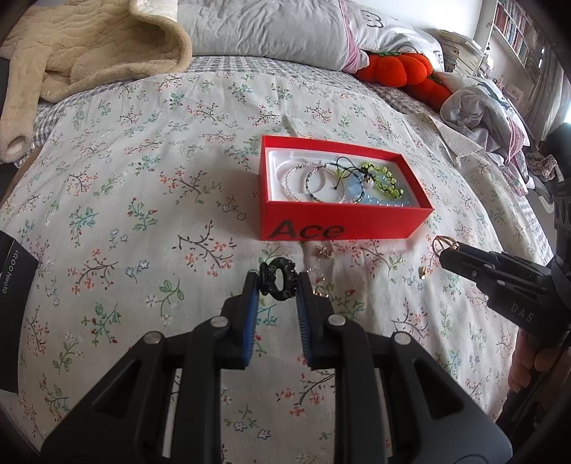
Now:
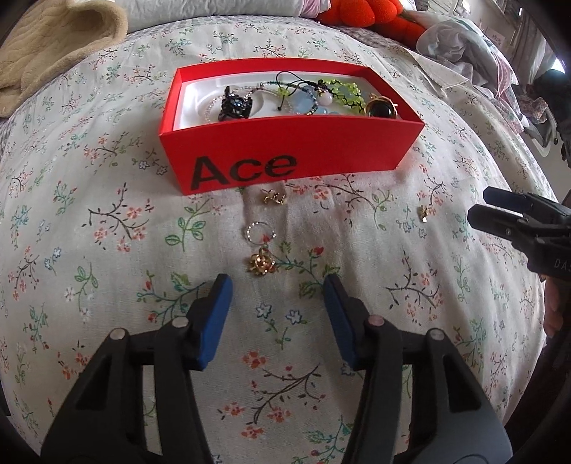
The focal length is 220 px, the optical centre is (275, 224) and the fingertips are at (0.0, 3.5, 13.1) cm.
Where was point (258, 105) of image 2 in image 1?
[321, 182]
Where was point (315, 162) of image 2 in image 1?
[355, 231]
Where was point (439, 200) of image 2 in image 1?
[437, 262]
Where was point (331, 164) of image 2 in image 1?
[365, 233]
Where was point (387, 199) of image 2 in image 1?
[399, 261]
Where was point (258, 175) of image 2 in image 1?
[316, 235]
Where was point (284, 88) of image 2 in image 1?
[341, 171]
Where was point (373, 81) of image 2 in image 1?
[401, 167]
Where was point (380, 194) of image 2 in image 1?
[394, 257]
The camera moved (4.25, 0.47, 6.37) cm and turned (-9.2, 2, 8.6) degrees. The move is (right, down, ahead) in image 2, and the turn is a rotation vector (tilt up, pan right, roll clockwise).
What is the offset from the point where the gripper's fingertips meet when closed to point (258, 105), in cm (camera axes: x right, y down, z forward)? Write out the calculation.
Match in image 1: (321, 182)
Lens distortion: too large to triangulate
Estimated depth: about 14.3 cm
Right of the camera: about -1.3 cm
Down from the camera: about -8.7 cm
Offset = (right, down, depth) - fingertips = (-1.3, -8.7, 14.3) - (0.0, 3.5, 13.1) = (-1.3, -12.2, 1.2) cm
Would closing now pinch that exact spot? no
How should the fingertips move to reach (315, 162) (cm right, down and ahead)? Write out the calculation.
Match in image 1: (355, 231)
Lens distortion: too large to triangulate
Estimated depth: about 14.4 cm
Right of the camera: about 2.7 cm
Down from the camera: about -4.2 cm
Offset = (right, down, depth) - fingertips = (2.7, -4.2, 14.4) - (0.0, 3.5, 13.1) = (2.7, -7.7, 1.3) cm
Would closing now pinch that exact spot? no
